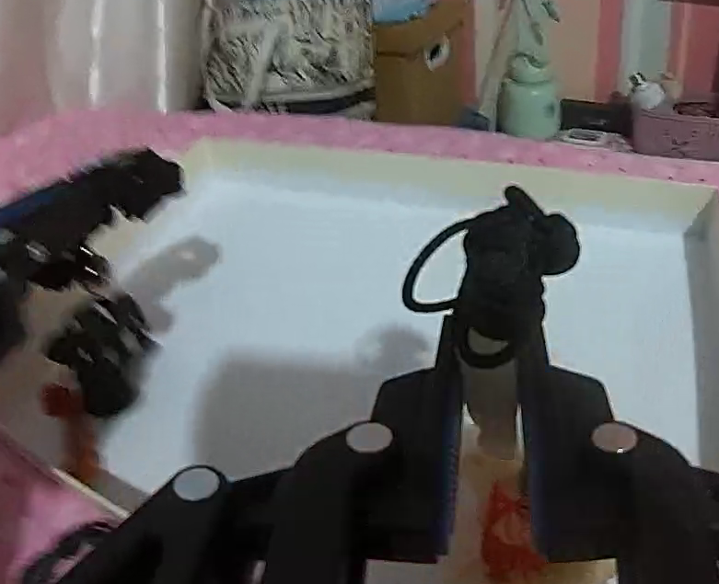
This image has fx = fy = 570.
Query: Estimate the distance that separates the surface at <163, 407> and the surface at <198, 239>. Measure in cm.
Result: 12.6 centimeters
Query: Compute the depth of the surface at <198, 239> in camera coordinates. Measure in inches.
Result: 13.3 inches
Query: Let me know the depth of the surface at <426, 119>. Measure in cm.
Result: 94.7 centimeters
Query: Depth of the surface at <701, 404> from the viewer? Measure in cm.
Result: 19.7 centimeters
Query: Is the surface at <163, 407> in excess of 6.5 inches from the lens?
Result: Yes
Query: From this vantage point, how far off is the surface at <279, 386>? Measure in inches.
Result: 9.7 inches
